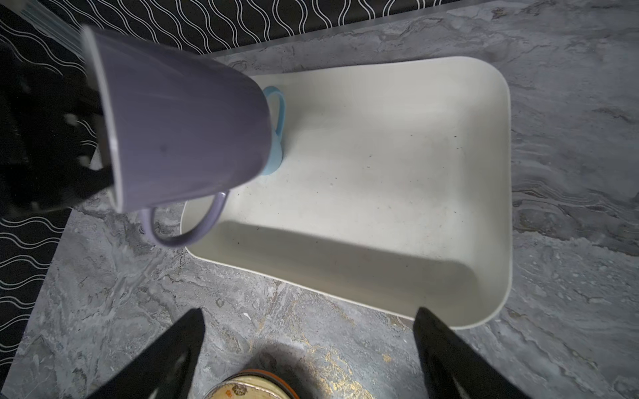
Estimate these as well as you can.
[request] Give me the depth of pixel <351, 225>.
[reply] Approximately 302 mm
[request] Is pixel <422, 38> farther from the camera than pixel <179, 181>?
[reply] Yes
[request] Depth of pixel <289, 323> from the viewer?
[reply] Approximately 298 mm
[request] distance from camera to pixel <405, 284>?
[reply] Approximately 263 mm
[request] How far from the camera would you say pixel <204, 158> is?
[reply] Approximately 126 mm
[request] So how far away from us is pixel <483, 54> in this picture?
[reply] Approximately 311 mm
